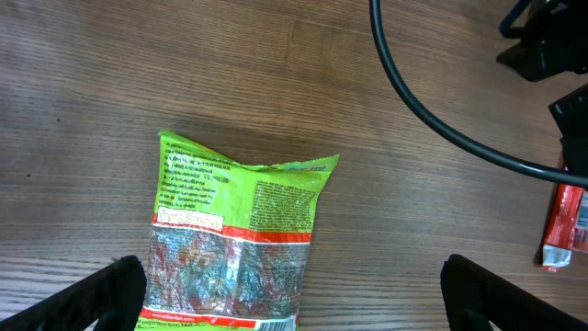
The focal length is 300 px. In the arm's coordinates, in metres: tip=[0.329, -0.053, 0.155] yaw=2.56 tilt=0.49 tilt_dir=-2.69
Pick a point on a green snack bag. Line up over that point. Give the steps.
Green snack bag: at (233, 217)
Going straight down, the gripper lands at: (245, 203)
Error right in the picture ≈ -0.009 m
Error up in the picture ≈ -0.010 m
Picture right, in the arm's axes = (cos(yaw), sin(yaw)) = (cos(2.56), sin(2.56)) = (-0.836, 0.549)
Picture up, in the arm's axes = (-sin(yaw), cos(yaw)) = (-0.549, -0.836)
Move = error right × picture right + error up × picture up = -0.009 × (-0.836, 0.549) + (-0.010) × (-0.549, -0.836) = (0.013, 0.003) m
New position = tip + move = (0.329, -0.053) + (0.013, 0.003) = (0.342, -0.050) m
Length of the move = √(0.013² + 0.003²) = 0.013 m
Lined up before the move (within 0.02 m)? 0.013 < 0.02, so yes
